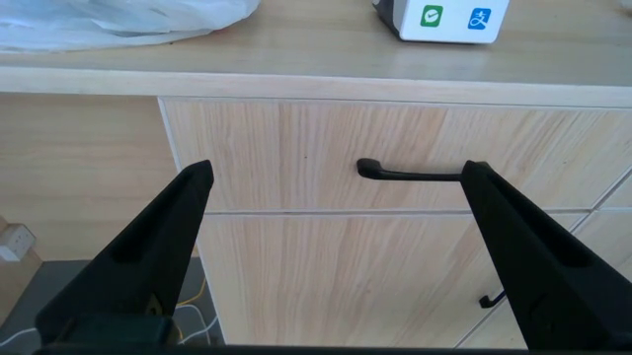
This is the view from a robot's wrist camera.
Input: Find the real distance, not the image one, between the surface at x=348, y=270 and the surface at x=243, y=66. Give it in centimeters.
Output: About 28.0 centimeters apart.
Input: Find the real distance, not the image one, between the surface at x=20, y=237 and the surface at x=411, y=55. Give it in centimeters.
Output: About 126.8 centimeters apart.
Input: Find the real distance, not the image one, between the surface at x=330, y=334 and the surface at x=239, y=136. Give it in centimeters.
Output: About 42.4 centimeters apart.
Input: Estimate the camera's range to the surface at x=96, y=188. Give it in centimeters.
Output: Roughly 95.2 centimeters.
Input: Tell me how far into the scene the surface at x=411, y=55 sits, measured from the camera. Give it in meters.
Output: The surface at x=411, y=55 sits about 0.277 meters away.
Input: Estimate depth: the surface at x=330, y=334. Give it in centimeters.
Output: It's about 55.1 centimeters away.
